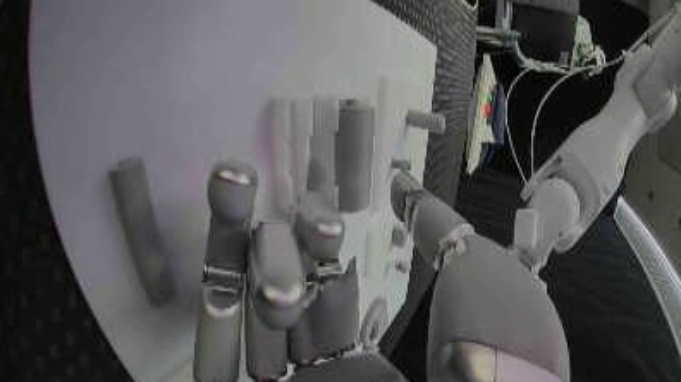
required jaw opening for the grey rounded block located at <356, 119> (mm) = 24
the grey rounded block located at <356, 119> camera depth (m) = 0.14
